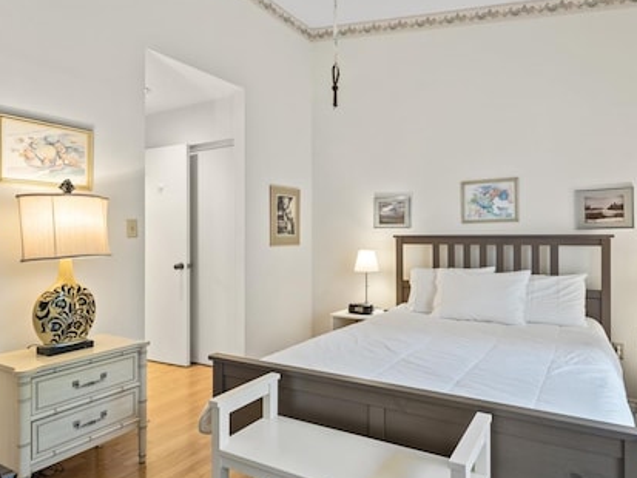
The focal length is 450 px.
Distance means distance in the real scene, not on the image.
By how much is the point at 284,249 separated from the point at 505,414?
9.56ft

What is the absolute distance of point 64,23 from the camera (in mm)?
2491

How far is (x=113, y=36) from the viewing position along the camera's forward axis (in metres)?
2.72

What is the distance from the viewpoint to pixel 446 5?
3551mm

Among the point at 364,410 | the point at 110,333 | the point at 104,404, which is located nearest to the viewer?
the point at 364,410

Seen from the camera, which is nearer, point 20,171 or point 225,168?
point 20,171

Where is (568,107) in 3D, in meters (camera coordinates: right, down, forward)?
(1.91, -1.01, 3.26)

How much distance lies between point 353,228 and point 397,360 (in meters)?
2.13

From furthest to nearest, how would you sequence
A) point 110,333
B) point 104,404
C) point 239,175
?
point 239,175, point 110,333, point 104,404

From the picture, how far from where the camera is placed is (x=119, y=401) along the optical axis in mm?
2382

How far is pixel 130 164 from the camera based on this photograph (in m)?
2.87

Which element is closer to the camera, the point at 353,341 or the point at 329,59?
the point at 353,341

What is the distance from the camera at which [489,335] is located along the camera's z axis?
258 centimetres

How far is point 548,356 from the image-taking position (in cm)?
211

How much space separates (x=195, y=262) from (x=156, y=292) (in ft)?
1.58

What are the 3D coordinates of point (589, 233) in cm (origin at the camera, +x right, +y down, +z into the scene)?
(203, -4, 317)

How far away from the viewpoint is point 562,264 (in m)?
3.26

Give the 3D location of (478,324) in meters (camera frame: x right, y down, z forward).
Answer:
(1.06, 0.56, 2.87)

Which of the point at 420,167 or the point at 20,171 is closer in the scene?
the point at 20,171

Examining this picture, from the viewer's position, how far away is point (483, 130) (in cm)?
359

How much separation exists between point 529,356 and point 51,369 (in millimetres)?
2204

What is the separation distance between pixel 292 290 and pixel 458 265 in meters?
1.53

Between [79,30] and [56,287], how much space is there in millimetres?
1396
